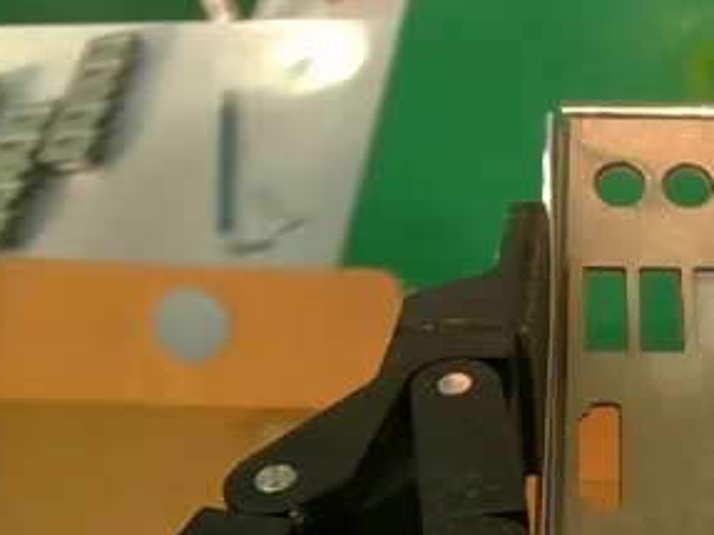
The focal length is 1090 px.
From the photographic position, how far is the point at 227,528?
0.348ft

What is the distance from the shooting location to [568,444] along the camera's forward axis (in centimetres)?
14.8

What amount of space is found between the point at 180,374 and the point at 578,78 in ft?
0.773

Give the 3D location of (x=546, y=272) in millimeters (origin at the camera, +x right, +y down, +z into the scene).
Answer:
(27, 1, 155)

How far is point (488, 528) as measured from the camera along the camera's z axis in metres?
0.097

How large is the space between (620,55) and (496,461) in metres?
0.428

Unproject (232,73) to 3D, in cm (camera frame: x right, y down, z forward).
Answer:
(-6.3, -10.4, 60.5)

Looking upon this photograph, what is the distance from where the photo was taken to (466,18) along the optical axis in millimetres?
540

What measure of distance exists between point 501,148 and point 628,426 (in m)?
0.343

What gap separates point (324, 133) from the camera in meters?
0.558

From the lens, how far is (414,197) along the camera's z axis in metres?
0.474

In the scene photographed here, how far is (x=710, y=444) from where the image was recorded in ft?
0.470

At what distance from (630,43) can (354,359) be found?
241 millimetres

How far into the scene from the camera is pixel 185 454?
0.364 metres

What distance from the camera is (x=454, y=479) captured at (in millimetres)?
104

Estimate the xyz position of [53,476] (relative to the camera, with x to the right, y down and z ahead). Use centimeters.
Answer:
(-9.0, 6.4, 36.9)
